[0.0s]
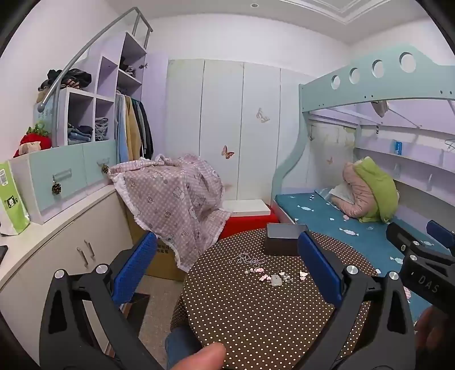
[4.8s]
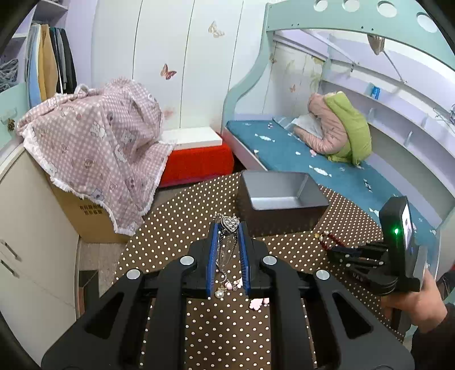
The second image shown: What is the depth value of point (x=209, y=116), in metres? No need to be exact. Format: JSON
{"estimate_m": 1.46}
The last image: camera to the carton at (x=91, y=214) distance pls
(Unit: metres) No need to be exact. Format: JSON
{"estimate_m": 0.73}
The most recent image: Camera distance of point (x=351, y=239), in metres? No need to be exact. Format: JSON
{"estimate_m": 0.28}
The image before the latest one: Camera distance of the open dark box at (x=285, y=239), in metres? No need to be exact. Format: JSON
{"estimate_m": 0.48}
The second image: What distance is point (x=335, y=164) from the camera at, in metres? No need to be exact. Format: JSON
{"estimate_m": 1.18}
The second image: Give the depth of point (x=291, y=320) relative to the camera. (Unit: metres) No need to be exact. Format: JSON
{"estimate_m": 0.04}
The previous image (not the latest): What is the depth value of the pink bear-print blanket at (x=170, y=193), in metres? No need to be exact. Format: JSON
{"estimate_m": 0.97}
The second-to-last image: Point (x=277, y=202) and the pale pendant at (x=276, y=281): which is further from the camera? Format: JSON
{"estimate": "point (x=277, y=202)"}
